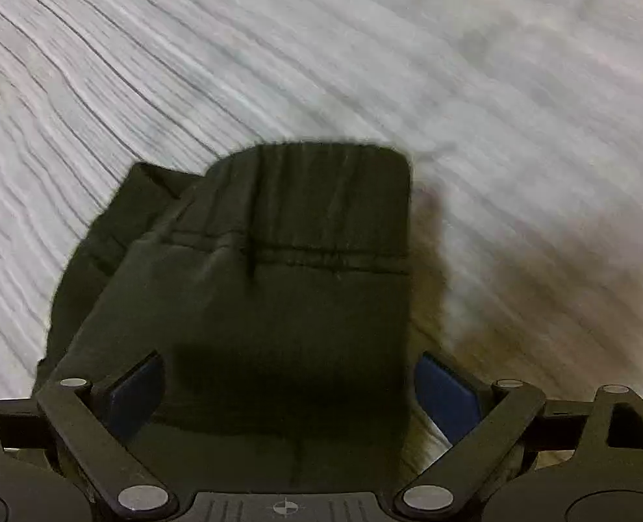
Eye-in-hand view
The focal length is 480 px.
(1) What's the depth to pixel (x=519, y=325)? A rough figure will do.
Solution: 197 mm or so.
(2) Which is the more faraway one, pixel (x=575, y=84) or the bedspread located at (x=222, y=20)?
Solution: The bedspread located at (x=222, y=20) is deeper.
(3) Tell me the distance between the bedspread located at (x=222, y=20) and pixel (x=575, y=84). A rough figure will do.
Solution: 198 mm
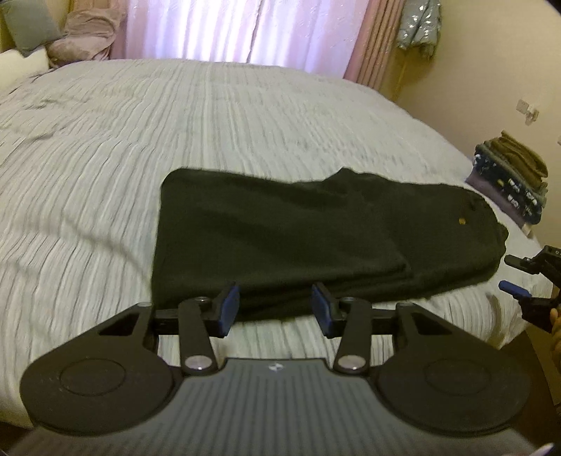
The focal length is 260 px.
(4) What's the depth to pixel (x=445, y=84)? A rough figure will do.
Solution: 1560 mm or so.
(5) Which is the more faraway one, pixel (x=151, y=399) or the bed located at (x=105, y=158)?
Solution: The bed located at (x=105, y=158) is deeper.
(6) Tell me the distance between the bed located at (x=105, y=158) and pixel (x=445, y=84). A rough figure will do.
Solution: 2285 mm
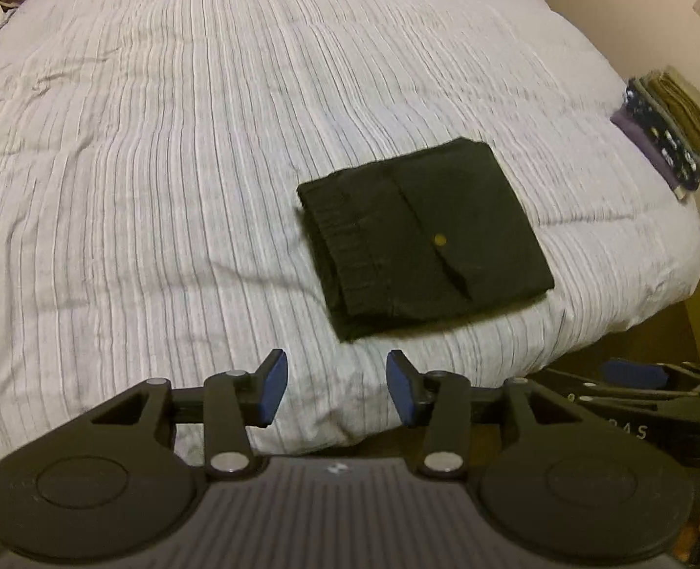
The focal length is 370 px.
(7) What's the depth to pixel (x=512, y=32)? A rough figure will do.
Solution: 801 mm or so.
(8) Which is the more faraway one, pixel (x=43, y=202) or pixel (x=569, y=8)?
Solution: Pixel (x=569, y=8) is deeper.
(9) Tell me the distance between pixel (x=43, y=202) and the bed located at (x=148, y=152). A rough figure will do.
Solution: 188 mm
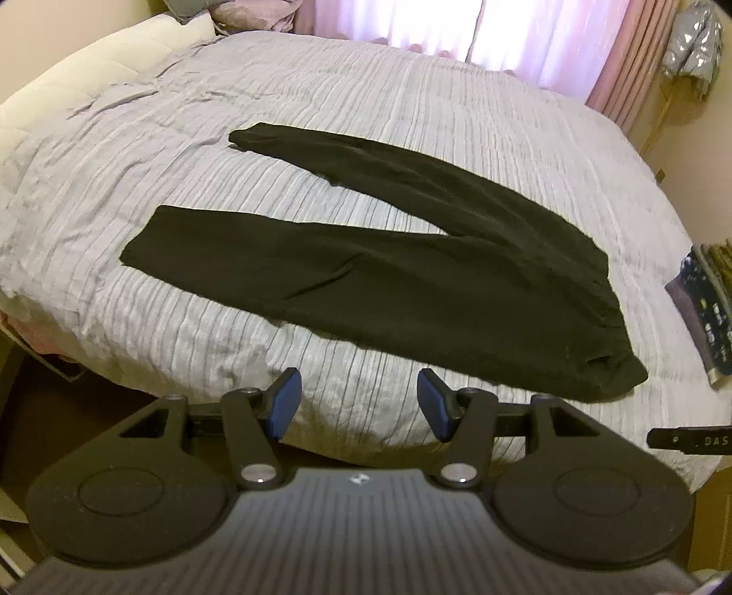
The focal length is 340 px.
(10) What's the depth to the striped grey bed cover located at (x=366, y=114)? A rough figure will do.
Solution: 813 mm or so.
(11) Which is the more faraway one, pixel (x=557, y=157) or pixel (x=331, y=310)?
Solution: Pixel (x=557, y=157) is deeper.
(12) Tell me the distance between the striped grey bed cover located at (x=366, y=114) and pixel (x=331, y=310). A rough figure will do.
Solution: 621 mm
